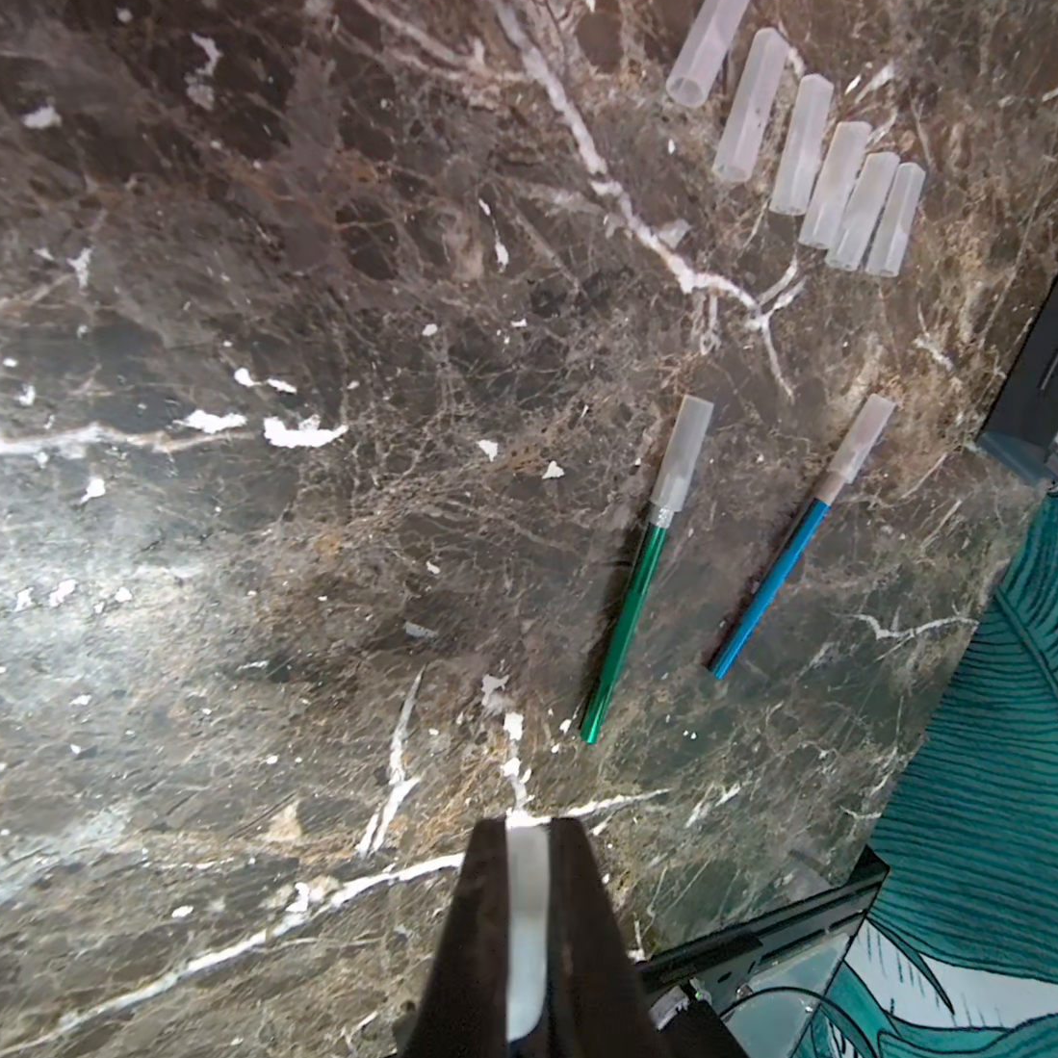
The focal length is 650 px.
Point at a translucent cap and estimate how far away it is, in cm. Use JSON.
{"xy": [693, 416], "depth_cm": 23.9}
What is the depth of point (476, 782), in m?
0.255
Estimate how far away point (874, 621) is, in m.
0.405
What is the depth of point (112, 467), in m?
0.150
